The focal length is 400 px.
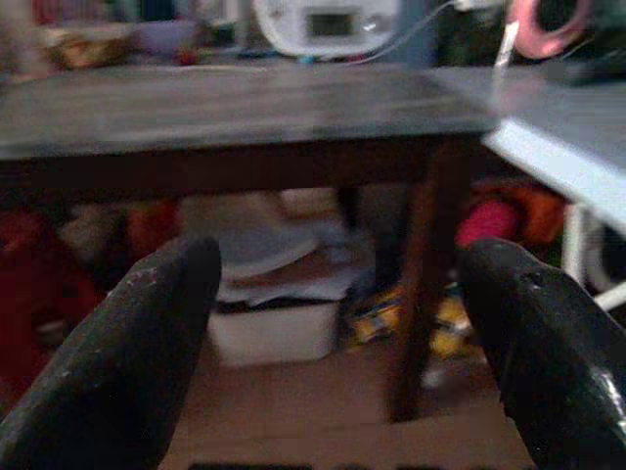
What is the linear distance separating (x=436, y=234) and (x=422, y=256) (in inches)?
1.63

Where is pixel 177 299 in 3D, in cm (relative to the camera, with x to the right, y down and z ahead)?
(-2.6, 1.2, 7.3)

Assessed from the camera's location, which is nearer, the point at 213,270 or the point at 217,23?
the point at 213,270

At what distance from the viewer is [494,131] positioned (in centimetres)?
49.1

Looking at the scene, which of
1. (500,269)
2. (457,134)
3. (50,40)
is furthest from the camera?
(50,40)

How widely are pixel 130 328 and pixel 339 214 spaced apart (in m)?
0.988

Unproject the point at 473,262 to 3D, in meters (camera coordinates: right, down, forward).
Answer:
(0.037, 0.006, 0.093)

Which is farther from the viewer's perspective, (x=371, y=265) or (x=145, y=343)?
(x=371, y=265)

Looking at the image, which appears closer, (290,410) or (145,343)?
(145,343)

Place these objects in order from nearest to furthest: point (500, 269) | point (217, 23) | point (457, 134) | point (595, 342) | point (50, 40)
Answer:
point (595, 342)
point (500, 269)
point (457, 134)
point (50, 40)
point (217, 23)

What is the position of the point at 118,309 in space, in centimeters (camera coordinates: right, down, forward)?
(-3.3, 1.2, 6.6)

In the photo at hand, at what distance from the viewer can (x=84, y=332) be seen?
0.063 meters

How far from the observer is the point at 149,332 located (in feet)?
0.211

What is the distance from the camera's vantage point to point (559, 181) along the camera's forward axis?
39.8 cm

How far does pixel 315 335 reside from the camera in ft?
3.096

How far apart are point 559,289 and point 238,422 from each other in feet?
3.040

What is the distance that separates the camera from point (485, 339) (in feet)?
0.280

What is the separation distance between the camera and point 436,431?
0.862 meters

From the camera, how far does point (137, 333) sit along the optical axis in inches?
2.48

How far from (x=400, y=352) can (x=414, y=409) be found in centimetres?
19.3

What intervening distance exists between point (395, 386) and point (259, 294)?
33.8 centimetres

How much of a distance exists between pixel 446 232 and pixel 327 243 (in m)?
0.430

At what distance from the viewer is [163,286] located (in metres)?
0.072
